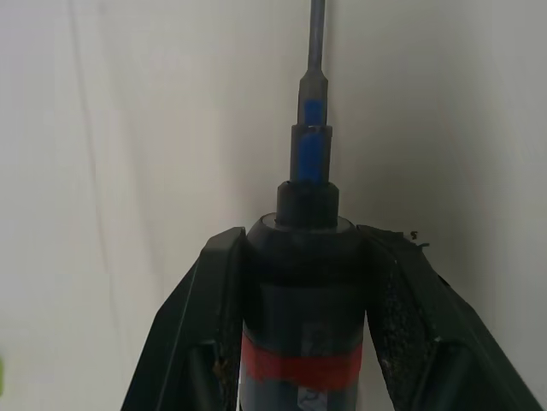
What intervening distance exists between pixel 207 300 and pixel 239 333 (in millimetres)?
21

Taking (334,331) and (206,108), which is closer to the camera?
(334,331)

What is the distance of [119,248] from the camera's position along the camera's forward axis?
6.72 inches

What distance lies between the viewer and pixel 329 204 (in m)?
0.085

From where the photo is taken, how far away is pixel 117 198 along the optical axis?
0.547 feet

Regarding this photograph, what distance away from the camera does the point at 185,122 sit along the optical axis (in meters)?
0.139

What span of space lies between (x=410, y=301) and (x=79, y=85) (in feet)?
0.601

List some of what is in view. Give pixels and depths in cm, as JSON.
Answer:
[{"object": "electric screwdriver", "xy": [302, 282], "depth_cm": 7.7}]

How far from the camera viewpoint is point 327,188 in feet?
0.284

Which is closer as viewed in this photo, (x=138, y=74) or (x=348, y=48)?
(x=348, y=48)

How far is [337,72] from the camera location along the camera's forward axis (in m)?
0.098

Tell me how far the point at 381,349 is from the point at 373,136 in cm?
5.6

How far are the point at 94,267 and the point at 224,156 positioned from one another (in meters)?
0.108

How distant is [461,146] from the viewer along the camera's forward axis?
0.093 m

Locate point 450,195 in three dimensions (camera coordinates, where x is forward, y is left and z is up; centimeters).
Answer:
(9.4, -4.9, 0.3)

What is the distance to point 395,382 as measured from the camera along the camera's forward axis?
70mm

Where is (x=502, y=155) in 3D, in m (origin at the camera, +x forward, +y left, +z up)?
(0.090, -0.062, 0.014)

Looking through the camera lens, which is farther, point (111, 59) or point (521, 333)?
point (111, 59)
